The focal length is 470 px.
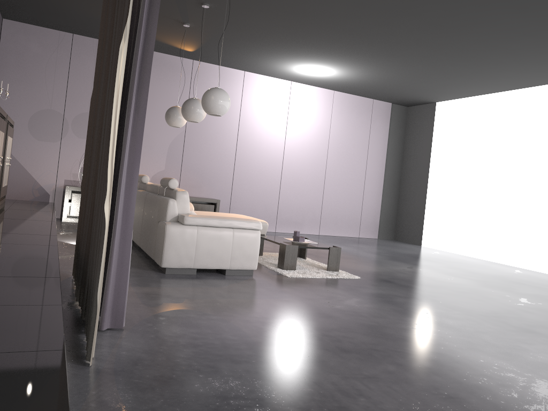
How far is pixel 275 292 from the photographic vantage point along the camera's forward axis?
3.94m

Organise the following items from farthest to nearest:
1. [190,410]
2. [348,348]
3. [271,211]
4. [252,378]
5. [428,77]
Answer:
[271,211], [428,77], [348,348], [252,378], [190,410]

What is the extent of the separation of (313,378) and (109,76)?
1.95 metres

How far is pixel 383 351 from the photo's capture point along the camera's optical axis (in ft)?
8.95

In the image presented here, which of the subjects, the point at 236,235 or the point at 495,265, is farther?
the point at 495,265

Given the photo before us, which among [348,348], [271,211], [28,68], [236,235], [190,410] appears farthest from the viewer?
[271,211]

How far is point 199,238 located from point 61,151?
4.45m

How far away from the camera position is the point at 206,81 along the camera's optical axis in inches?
340

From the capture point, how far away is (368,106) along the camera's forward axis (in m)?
10.2

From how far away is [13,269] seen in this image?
8.09 ft

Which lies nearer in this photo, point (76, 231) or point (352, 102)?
point (76, 231)

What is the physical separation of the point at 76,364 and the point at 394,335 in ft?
6.35

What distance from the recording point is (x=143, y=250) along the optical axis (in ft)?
16.2

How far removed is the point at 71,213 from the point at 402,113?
7125 mm

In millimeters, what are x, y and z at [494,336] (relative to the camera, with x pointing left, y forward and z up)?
(-1545, 3318, -1080)

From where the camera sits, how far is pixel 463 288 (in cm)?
515

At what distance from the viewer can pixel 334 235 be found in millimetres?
9914

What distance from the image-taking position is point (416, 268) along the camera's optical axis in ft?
20.8

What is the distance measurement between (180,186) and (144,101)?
6039 millimetres

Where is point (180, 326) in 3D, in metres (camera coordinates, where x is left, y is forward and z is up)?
(0.55, 2.79, -0.85)

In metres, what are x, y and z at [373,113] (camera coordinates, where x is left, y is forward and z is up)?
(-2.15, 10.23, 1.49)

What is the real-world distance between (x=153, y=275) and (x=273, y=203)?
17.4 feet
